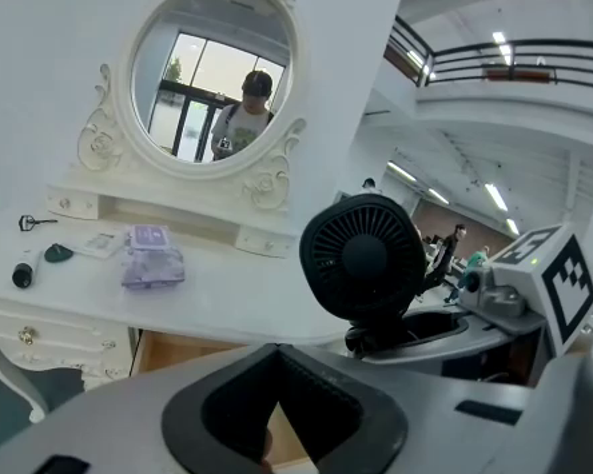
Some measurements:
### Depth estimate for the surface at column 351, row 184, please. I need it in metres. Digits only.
3.843

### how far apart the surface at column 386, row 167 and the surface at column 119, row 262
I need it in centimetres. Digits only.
473.6

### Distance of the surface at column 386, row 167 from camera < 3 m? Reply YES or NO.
NO

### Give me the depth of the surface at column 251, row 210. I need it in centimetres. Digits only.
61.8

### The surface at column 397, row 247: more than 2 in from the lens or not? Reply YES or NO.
YES

